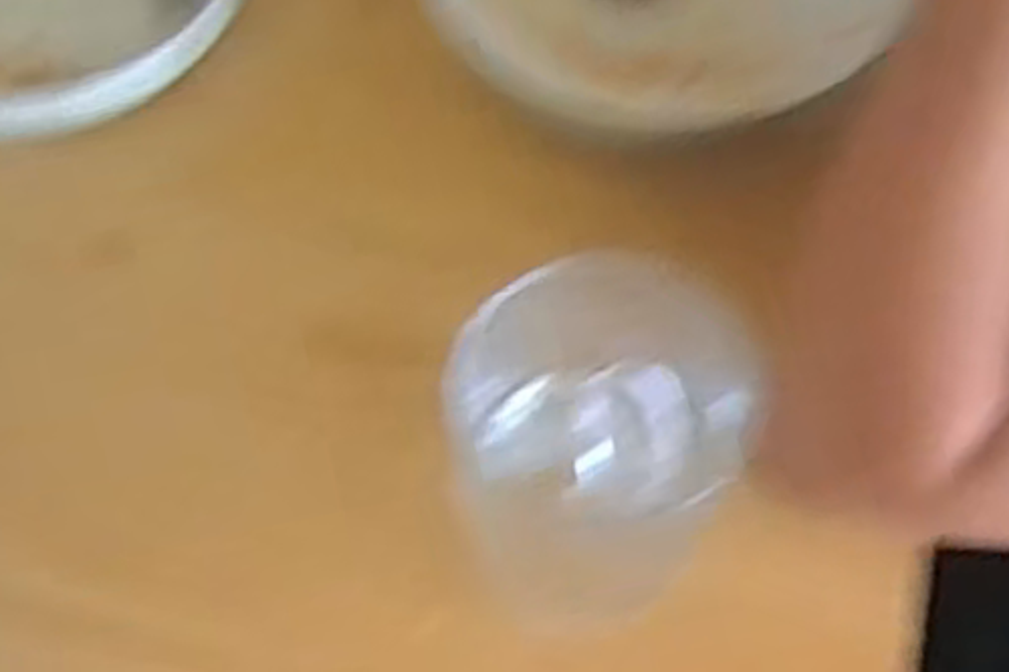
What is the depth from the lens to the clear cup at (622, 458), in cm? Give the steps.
Edges: (600, 251), (600, 619)
True span across the view ≈ 12.8 cm
Span in the image = 619 - 251 = 368 px
Focal length ≈ 1370 px
Distance = focal length × true span / span in the image = 1370 × 12.8 / 368 = 47.7 cm
